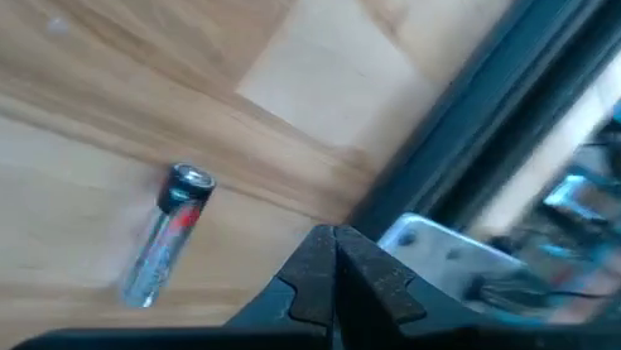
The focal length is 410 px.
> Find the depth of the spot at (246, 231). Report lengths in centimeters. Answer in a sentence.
The camera is separated from the spot at (246, 231) by 16.2 centimeters.
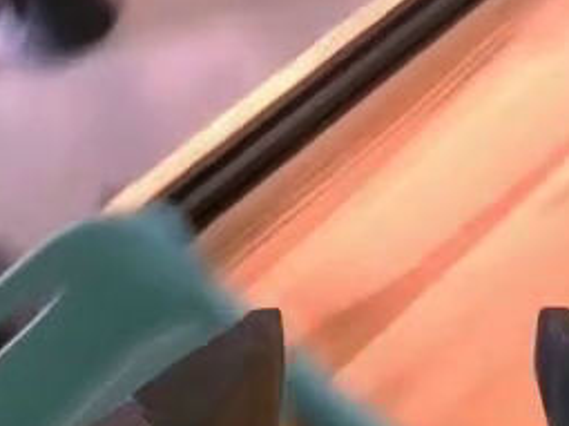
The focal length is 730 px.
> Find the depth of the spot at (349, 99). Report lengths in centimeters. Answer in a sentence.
The camera is separated from the spot at (349, 99) by 35.5 centimeters.
